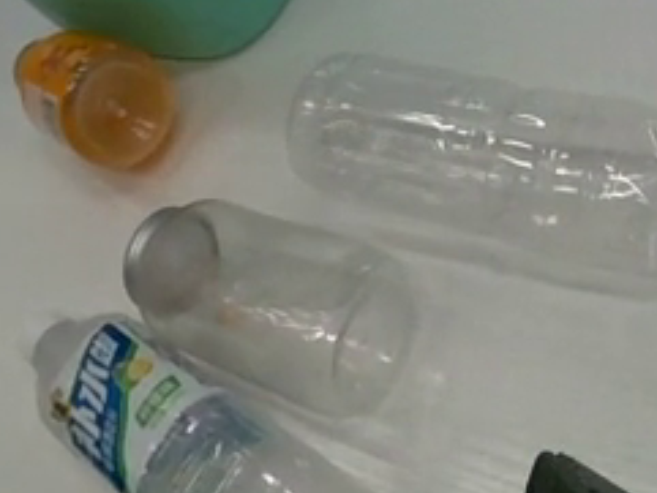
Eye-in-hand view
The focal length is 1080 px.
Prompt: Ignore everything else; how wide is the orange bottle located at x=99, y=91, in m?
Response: 0.059 m

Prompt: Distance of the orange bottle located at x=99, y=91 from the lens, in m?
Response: 0.550 m

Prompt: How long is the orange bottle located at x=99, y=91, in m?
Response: 0.092 m

